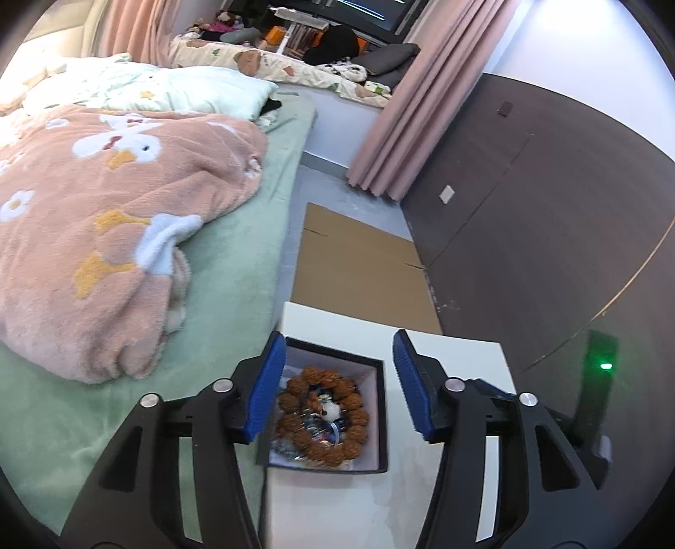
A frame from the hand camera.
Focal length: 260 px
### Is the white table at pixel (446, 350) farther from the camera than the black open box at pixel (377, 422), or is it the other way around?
the white table

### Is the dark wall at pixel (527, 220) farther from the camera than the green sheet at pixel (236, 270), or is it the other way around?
the dark wall

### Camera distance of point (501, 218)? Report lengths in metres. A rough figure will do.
0.94 m

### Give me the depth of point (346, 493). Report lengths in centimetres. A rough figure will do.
19 cm

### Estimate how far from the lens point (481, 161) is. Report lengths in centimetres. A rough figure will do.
111 cm

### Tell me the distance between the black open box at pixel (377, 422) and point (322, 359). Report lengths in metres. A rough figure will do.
0.08 m

